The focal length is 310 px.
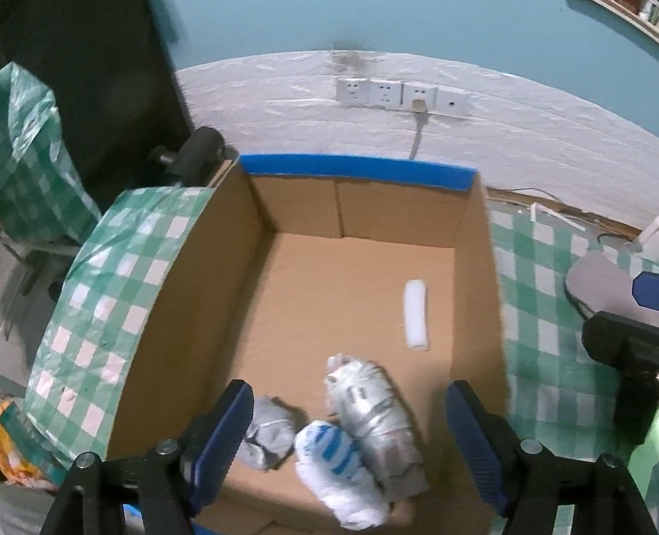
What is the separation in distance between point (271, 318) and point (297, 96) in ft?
2.357

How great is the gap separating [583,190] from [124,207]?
3.897 ft

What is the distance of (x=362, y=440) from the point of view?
0.626ft

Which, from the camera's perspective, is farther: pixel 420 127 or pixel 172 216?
pixel 420 127

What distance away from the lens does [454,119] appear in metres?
0.724

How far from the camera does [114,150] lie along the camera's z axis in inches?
24.51

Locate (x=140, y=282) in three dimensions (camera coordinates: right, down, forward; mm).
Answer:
(-253, 13, 359)

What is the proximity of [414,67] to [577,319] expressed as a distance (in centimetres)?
67.3

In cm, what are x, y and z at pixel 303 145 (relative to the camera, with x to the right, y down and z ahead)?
(-8.4, -38.6, 92.2)

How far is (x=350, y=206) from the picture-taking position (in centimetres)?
31.1

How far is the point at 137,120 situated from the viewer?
668mm

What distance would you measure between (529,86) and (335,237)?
0.684 meters

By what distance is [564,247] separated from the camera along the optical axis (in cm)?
30.5

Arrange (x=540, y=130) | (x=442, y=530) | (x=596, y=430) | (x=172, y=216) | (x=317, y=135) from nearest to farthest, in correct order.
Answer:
1. (x=442, y=530)
2. (x=596, y=430)
3. (x=172, y=216)
4. (x=540, y=130)
5. (x=317, y=135)

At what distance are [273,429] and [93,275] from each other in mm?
359

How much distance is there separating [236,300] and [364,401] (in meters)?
0.176

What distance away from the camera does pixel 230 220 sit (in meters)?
0.288

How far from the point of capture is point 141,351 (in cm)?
17.9

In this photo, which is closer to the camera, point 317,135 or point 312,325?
point 312,325

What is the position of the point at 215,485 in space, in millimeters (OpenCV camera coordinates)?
(-33, 59, 66)

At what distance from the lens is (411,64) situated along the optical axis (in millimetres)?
632

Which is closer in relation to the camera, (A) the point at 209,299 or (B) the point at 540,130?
(A) the point at 209,299

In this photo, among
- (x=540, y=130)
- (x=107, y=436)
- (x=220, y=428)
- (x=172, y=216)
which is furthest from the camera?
(x=540, y=130)
